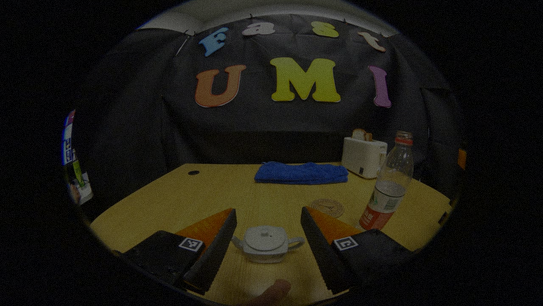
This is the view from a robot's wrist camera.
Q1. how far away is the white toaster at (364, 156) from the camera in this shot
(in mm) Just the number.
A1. 434

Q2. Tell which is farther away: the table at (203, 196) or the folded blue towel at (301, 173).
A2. folded blue towel

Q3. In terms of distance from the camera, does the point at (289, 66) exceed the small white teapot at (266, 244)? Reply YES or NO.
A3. YES

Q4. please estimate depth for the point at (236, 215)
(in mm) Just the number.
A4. 273

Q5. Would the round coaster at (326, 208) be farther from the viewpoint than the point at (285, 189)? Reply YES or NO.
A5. NO

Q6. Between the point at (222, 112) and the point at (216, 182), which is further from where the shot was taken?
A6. point at (222, 112)

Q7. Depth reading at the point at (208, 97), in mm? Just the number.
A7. 617

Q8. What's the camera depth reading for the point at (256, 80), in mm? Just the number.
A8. 594

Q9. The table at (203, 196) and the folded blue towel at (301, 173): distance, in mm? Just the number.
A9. 335

